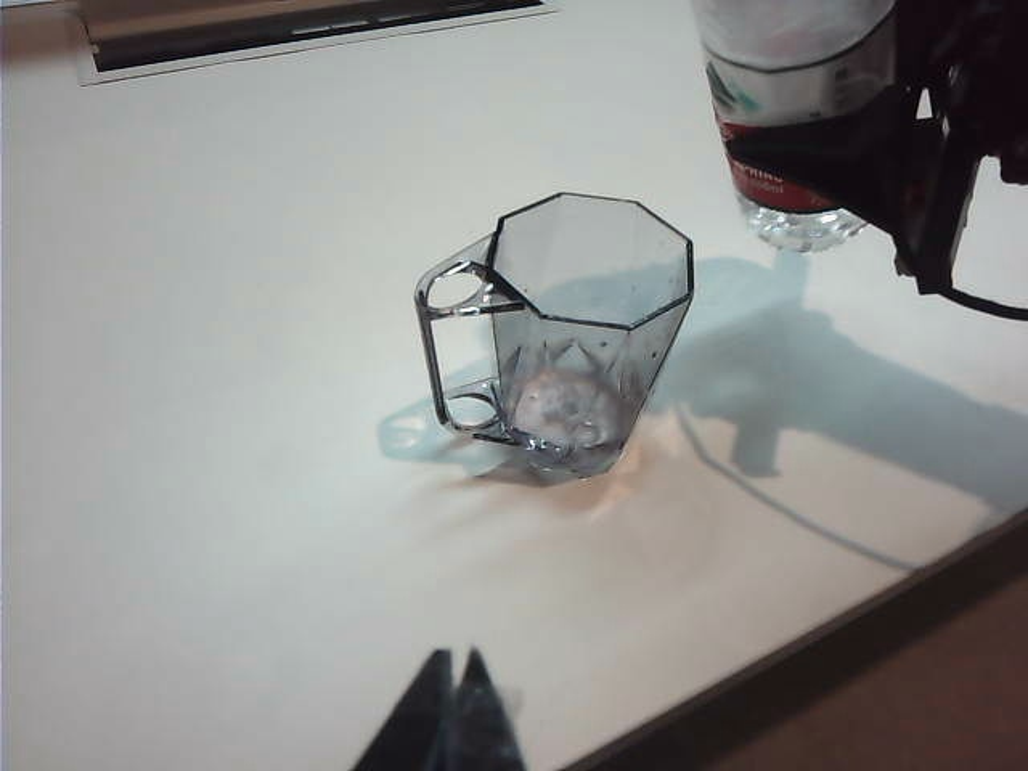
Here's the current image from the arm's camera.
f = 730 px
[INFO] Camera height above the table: 27.9 cm
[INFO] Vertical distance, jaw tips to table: 18.2 cm
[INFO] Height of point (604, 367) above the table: 7.3 cm
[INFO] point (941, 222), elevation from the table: 12.3 cm
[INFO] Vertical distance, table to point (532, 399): 4.6 cm
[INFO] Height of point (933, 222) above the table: 12.2 cm
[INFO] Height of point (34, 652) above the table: 0.0 cm
